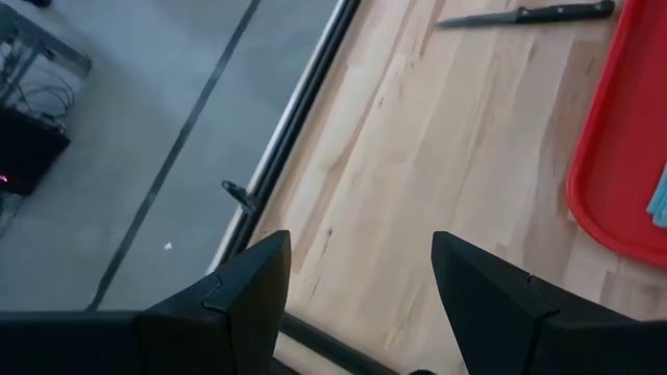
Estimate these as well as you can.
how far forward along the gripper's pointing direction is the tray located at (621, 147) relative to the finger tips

255 millimetres

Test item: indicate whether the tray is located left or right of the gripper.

right

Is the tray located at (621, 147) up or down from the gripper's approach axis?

down

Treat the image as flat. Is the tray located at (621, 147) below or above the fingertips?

above

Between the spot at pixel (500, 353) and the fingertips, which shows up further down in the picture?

the spot at pixel (500, 353)

